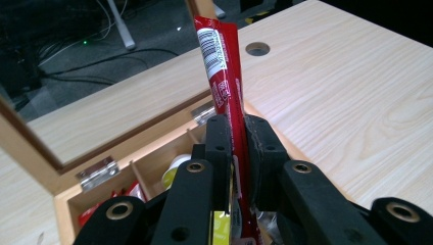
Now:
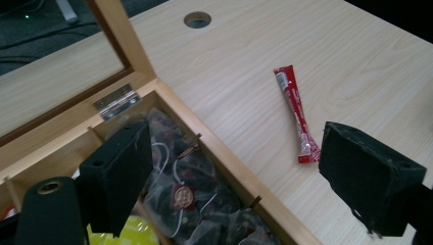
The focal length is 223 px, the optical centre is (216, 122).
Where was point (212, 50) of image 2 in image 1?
[272, 74]
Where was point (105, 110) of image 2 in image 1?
[198, 117]
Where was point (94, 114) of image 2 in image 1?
[190, 120]
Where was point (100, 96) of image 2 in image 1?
[197, 106]
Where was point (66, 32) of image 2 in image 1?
[125, 56]
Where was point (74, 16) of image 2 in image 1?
[132, 44]
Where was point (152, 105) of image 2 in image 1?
hidden
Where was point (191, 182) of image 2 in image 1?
hidden
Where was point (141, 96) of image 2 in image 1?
hidden
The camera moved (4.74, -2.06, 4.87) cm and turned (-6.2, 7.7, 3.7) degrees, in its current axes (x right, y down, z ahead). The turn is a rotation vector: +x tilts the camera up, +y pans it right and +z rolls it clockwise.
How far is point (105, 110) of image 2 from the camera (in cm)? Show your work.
In image 1: (198, 117)
Lens distortion: small
Without the rotation = (198, 117) rotated by (6.2, -7.7, -3.7) degrees = (166, 95)
Parallax in x = 166 - 105 = 61 px
Pixels from centre = 166 - 216 = -50 px
Depth = (focal length * move right - pixels from centre * move ahead) / parallax = (223 * 4.74 - (-50) * 4.87) / 61 = (1057.02 - (-243.5)) / 61 = 1300.52 / 61 = 21.3 cm
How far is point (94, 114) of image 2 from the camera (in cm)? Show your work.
In image 1: (190, 120)
Lens distortion: small
Without the rotation = (190, 120) rotated by (6.2, -7.7, -3.7) degrees = (158, 98)
Parallax in x = 158 - 94 = 64 px
Pixels from centre = 158 - 216 = -58 px
Depth = (focal length * move right - pixels from centre * move ahead) / parallax = (223 * 4.74 - (-58) * 4.87) / 64 = (1057.02 - (-282.46)) / 64 = 1339.48 / 64 = 20.9 cm
